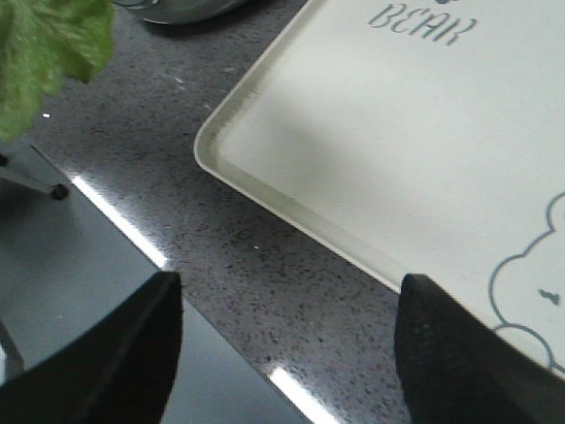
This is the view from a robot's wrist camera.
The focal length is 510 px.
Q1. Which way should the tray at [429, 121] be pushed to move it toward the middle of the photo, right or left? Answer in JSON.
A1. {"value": "left"}

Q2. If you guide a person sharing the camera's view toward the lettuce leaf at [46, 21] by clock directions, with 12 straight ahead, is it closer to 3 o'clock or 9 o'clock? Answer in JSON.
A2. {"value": "9 o'clock"}

